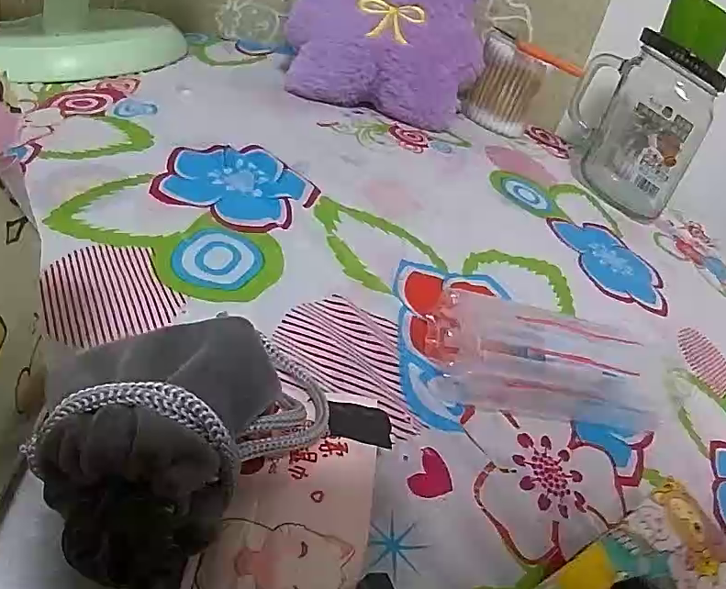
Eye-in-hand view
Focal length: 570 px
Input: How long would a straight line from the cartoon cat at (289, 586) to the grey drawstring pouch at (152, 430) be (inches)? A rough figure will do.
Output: 2 in
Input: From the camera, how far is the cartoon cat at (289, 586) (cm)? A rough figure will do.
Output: 11 cm
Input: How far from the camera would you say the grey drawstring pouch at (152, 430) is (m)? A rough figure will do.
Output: 0.09 m
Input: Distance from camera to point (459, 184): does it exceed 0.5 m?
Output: Nope
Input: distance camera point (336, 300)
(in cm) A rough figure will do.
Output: 21 cm
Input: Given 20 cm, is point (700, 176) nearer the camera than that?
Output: Nope
